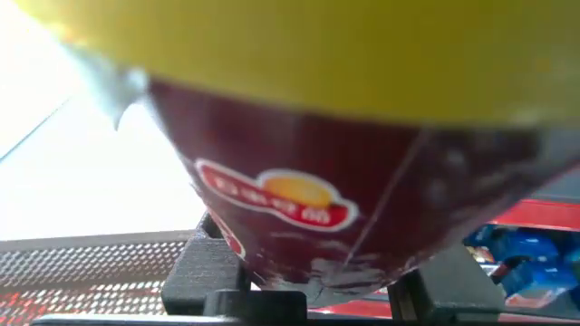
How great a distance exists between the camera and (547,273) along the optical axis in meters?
0.459

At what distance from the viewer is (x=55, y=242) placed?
384mm

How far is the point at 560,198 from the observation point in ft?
1.353

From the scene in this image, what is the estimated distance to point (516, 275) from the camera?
47.5 centimetres

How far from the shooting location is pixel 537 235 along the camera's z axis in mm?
479

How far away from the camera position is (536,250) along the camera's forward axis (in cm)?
46.9
